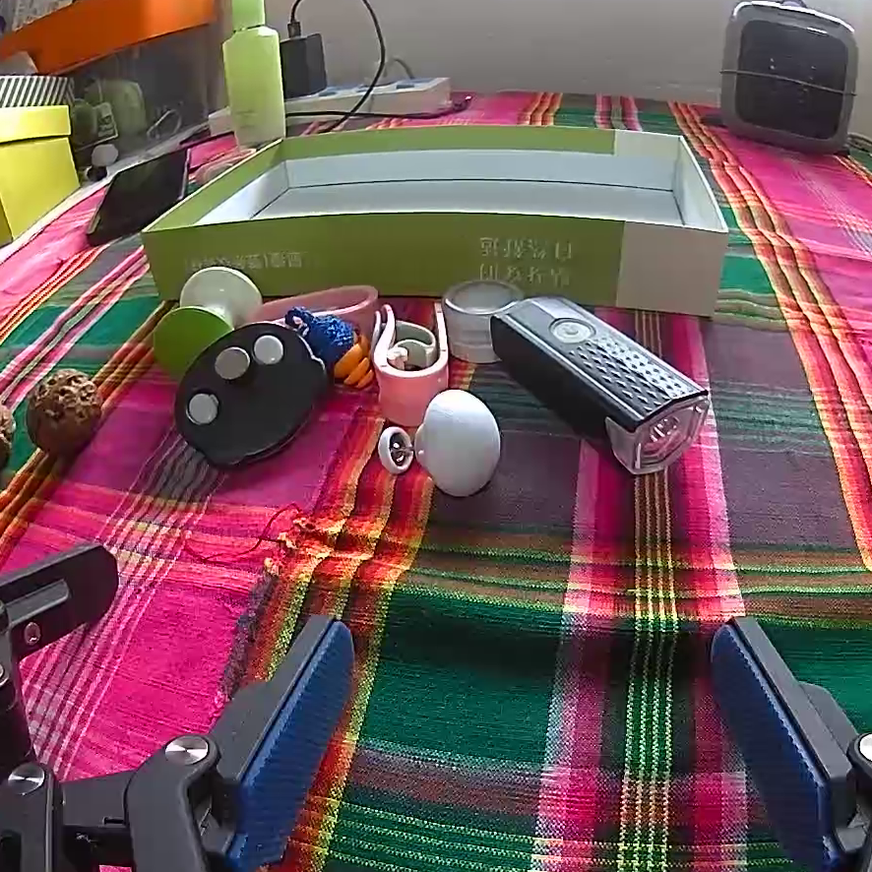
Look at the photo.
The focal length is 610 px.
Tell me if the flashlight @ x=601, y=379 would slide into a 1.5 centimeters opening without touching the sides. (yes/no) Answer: no
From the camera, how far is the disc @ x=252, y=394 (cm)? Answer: ~16.1 centimeters
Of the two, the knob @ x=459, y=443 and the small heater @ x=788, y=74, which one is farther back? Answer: the small heater
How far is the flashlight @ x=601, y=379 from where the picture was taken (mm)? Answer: ~153 millimeters
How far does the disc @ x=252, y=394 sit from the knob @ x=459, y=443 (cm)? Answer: ~6.9 centimeters
